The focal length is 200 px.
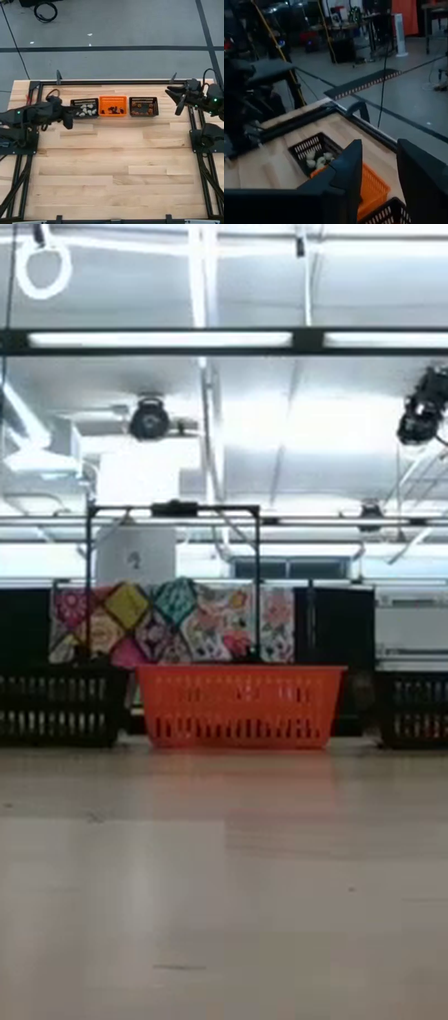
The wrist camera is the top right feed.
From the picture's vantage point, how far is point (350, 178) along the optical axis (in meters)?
0.065

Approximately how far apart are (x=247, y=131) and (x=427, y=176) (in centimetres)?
75.5

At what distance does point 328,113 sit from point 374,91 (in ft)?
7.617

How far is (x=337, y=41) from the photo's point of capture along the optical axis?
188.39 inches

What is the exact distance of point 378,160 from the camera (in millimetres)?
534

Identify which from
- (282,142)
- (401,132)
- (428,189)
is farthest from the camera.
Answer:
(401,132)

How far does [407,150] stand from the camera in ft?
0.281

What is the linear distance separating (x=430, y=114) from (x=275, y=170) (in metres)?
1.993

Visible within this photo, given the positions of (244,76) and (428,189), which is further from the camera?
(244,76)

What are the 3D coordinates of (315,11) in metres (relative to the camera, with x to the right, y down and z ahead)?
(-0.498, -2.473, 5.060)

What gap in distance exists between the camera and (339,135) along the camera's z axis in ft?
2.246

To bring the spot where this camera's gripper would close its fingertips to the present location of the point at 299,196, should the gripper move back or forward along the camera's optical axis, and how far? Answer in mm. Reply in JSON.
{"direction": "back", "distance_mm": 71}

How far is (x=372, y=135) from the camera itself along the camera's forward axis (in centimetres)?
63.4

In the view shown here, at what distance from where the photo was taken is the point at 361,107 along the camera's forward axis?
2.493 ft

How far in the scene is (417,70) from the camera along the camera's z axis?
344.0 centimetres

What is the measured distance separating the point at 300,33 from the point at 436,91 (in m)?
4.363

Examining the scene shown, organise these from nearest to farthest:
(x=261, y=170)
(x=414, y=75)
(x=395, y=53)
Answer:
1. (x=261, y=170)
2. (x=414, y=75)
3. (x=395, y=53)

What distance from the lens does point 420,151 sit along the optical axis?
0.084 metres

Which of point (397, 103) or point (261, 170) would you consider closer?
point (261, 170)

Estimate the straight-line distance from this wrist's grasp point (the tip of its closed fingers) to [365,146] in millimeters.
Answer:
506

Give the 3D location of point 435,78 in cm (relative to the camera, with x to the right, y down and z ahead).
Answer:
(154.5, -52.8, 299.1)

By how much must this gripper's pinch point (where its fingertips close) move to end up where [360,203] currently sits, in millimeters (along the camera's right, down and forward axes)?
(30, 174, 316)

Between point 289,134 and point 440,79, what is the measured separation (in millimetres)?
2777

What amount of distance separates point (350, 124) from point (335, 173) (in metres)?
0.674

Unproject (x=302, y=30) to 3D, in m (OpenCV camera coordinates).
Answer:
(-0.891, -2.177, 5.556)

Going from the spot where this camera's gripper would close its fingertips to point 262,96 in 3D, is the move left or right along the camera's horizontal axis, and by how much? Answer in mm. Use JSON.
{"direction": "left", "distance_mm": 221}

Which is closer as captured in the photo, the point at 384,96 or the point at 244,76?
the point at 244,76
